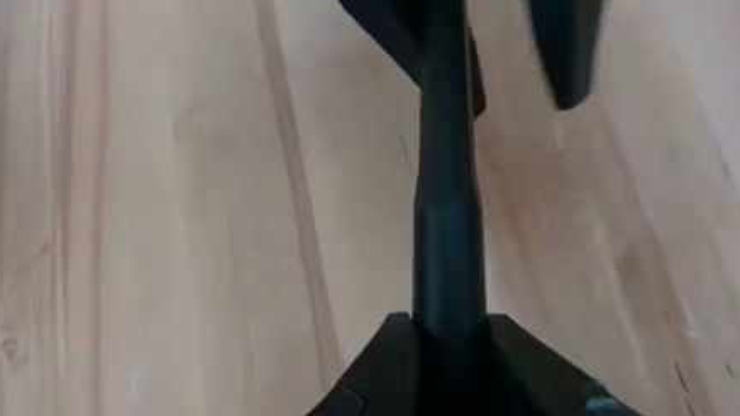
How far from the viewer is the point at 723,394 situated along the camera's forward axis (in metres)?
0.145

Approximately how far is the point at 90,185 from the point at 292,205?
0.074m

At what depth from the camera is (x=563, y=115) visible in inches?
7.04

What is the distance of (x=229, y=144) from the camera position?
0.636 feet

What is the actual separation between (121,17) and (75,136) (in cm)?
5.0

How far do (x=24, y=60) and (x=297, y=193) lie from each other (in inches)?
4.93

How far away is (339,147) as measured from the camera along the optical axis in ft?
0.615

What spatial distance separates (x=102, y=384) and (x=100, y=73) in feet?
0.373

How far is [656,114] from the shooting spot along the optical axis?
0.174 m

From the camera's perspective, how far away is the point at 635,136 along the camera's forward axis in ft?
0.567

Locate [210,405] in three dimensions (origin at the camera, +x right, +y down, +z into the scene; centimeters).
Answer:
(-4.8, 6.0, 16.6)

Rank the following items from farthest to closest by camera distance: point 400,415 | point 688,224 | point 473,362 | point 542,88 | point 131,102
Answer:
point 131,102 → point 542,88 → point 688,224 → point 473,362 → point 400,415

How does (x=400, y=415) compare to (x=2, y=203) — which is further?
(x=2, y=203)

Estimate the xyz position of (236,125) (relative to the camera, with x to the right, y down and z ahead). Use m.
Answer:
(-0.046, -0.028, 0.196)

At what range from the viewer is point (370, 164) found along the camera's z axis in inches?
7.23

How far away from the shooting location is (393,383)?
72 mm

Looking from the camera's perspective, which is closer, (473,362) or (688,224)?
(473,362)
